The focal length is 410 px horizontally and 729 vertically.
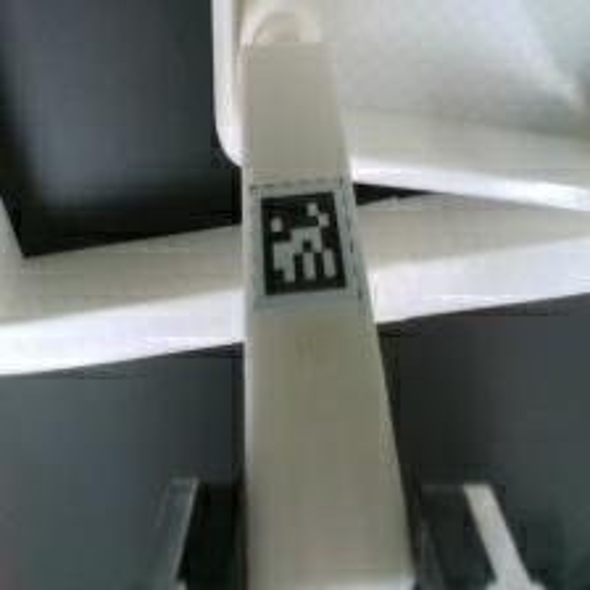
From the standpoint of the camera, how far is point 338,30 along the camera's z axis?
183mm

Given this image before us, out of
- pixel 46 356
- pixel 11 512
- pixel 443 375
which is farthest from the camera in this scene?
pixel 11 512

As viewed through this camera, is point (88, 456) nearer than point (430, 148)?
No

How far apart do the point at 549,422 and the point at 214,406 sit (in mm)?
233

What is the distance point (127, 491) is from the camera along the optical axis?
311mm

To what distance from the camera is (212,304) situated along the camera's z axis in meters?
0.20

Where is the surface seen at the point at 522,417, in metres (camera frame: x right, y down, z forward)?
(0.156, 0.050, 0.291)

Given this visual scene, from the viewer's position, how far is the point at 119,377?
0.871 ft

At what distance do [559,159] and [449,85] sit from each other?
6.2 cm

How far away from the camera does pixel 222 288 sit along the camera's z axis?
203 millimetres

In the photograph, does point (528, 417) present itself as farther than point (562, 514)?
No

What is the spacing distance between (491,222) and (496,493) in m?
0.17

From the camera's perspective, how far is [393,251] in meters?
0.20

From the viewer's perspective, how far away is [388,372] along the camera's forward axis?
27.0cm

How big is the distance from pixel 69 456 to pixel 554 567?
40.3 cm

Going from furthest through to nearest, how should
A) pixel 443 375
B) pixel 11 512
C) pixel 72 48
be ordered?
pixel 11 512 > pixel 443 375 > pixel 72 48

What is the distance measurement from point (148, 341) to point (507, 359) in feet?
0.71

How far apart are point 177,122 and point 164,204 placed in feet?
0.10

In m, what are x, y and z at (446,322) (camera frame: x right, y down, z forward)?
(0.090, 0.011, 0.255)

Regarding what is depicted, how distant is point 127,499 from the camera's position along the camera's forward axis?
0.32 meters

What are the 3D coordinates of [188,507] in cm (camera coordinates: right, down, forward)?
(-2.1, 2.3, 7.9)

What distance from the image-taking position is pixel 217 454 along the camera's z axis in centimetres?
29.7

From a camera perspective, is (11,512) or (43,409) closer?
(43,409)
